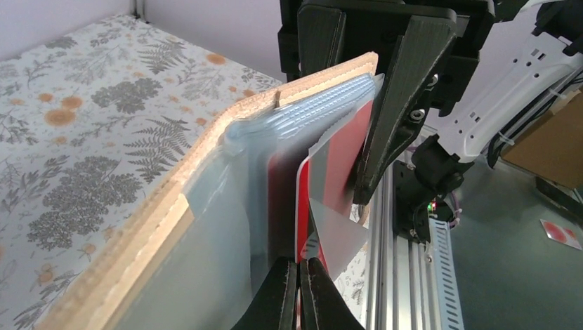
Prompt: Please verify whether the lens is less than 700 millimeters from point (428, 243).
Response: Yep

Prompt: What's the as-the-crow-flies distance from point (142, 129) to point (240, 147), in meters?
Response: Roughly 0.515 meters.

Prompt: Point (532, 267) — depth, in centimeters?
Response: About 58.5 centimeters.

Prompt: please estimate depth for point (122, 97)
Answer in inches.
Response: 22.0 inches from the camera.

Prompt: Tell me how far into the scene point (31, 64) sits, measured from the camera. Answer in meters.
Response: About 0.543 meters from the camera.

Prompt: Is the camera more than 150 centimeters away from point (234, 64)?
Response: Nope

